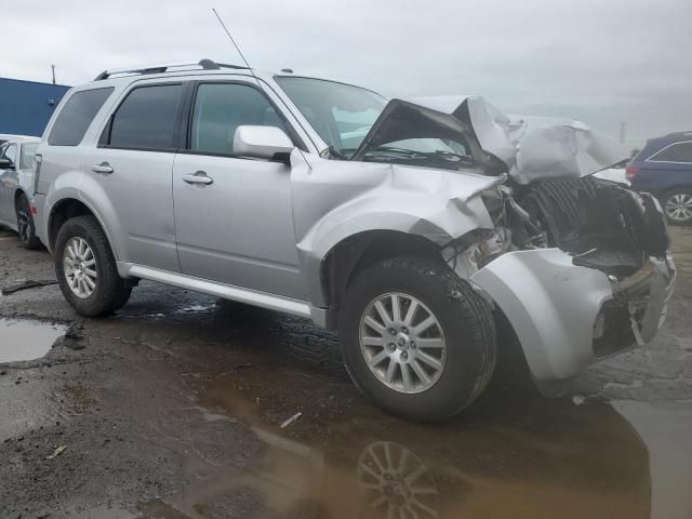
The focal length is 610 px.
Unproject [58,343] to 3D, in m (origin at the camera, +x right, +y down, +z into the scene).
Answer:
(-2.08, 0.61, 4.43)

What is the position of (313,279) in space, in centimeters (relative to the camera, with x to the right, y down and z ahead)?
(-18, 11, 341)

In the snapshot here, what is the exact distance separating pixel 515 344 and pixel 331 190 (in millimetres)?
1344

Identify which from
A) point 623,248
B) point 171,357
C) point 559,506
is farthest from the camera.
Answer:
point 171,357

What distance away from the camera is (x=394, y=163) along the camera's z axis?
10.4ft

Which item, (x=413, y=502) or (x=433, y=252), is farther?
(x=433, y=252)

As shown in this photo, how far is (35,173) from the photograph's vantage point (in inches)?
208

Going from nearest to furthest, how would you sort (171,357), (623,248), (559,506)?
(559,506) < (623,248) < (171,357)

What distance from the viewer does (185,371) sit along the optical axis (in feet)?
12.8

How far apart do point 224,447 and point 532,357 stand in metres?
1.51

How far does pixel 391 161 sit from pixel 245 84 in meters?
1.24

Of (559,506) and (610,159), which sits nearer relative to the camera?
(559,506)

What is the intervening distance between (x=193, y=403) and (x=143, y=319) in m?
1.86

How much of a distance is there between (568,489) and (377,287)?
4.16 feet

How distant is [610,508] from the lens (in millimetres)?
2451

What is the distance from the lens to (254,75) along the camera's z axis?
3.87 meters

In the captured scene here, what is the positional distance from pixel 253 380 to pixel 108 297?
5.65ft

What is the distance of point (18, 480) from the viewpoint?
2.62m

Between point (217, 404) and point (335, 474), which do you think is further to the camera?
point (217, 404)

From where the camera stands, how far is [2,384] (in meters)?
3.68

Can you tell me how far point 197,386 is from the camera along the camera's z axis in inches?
145

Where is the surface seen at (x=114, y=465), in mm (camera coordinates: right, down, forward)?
(-1045, 928, 2760)

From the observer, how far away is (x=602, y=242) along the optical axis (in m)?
3.45
